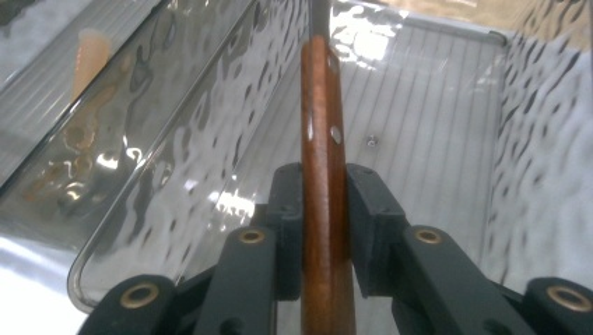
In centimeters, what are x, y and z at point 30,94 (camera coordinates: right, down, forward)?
(-19.4, -5.4, 22.1)

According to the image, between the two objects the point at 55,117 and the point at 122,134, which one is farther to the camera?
the point at 55,117

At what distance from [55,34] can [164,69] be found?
6.32 inches

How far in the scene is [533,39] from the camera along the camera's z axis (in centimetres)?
19.1

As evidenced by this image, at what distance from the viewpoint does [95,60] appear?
0.702 feet

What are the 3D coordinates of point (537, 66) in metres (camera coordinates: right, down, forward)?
(0.139, -0.058, 0.173)

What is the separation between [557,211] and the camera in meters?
0.118

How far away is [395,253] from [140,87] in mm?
140

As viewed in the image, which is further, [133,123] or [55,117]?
[55,117]

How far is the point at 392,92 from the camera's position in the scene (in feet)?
0.701

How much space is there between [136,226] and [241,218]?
70mm

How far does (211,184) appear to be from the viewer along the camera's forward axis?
16.3 centimetres

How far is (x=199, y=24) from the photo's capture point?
0.176 meters

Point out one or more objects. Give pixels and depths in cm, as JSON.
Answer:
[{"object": "rippled bin wall", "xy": [210, 131], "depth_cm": 14.4}]

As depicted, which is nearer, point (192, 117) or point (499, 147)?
point (192, 117)

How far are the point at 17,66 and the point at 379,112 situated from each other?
0.270m

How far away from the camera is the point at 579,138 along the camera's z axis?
119 millimetres

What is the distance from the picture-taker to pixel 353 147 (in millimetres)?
196
